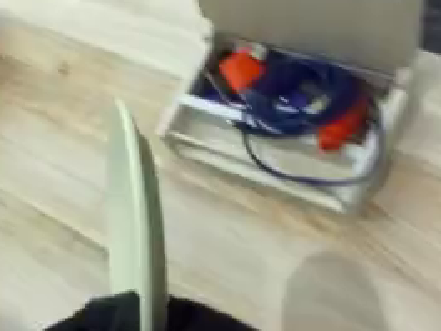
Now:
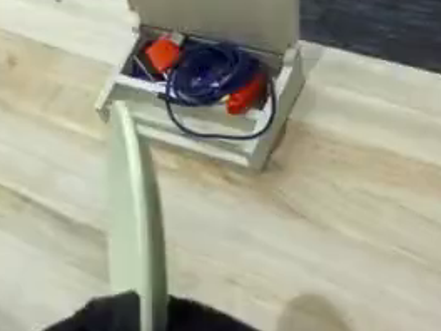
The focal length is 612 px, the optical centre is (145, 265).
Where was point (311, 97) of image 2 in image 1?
[428, 126]
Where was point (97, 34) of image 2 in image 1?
[164, 39]
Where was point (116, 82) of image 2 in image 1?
[182, 103]
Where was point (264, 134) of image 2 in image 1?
[365, 176]
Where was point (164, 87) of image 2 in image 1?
[241, 113]
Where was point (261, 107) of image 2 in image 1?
[361, 141]
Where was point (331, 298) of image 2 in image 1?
out of view
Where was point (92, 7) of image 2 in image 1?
[159, 7]
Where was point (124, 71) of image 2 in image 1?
[193, 89]
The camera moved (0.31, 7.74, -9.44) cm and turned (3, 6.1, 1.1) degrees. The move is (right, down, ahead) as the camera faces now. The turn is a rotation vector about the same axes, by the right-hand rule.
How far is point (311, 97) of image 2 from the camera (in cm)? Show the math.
Same point in image 1: (428, 126)
Lens distortion: small
Without the rotation = (428, 126) rotated by (-3, -6.1, -1.1) degrees = (348, 160)
Disparity in y = 160 - 97 = 63 px
Pixels from centre = 160 - 265 = -105 px
Depth = (focal length * move down - pixels from centre * move ahead) / disparity = (612 * 7.74 - (-105) * (-9.44)) / 63 = (4736.88 - 991.2) / 63 = 3745.68 / 63 = 59.5 cm
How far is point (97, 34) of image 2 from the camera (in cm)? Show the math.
Same point in image 1: (164, 39)
Lens distortion: small
Without the rotation = (164, 39) rotated by (-3, -6.1, -1.1) degrees = (95, 75)
Disparity in y = 75 - 34 = 41 px
Pixels from centre = 75 - 265 = -190 px
Depth = (focal length * move down - pixels from centre * move ahead) / disparity = (612 * 7.74 - (-190) * (-9.44)) / 41 = (4736.88 - 1793.6) / 41 = 2943.28 / 41 = 71.8 cm
